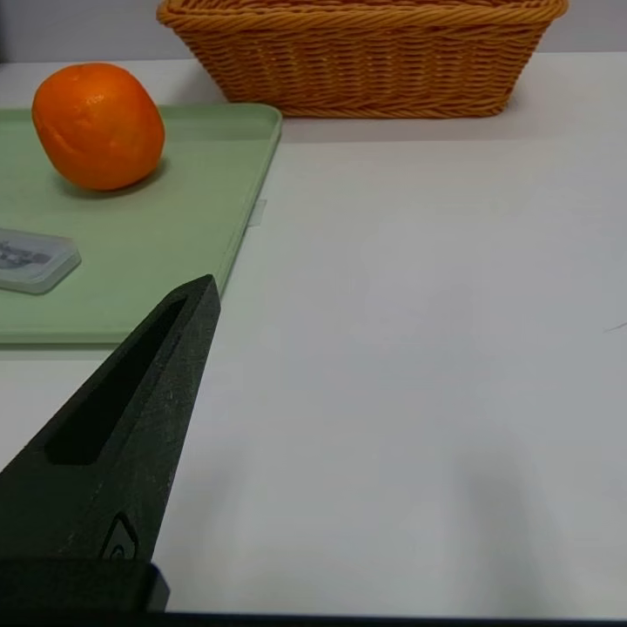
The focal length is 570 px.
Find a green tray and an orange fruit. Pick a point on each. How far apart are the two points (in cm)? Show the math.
Green tray: at (156, 232), depth ≈ 33.5 cm
Orange fruit: at (94, 111), depth ≈ 32.8 cm
Difference in the image plane ≈ 7.7 cm
Depth difference = 33.5 − 32.8 = 0.7 cm
Straight-line distance = √(difference in the image plane² + depth difference²) = √(7.7² + 0.7²) = 7.7 cm
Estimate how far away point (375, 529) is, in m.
0.196
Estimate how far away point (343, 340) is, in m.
0.266
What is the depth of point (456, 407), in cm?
23.5
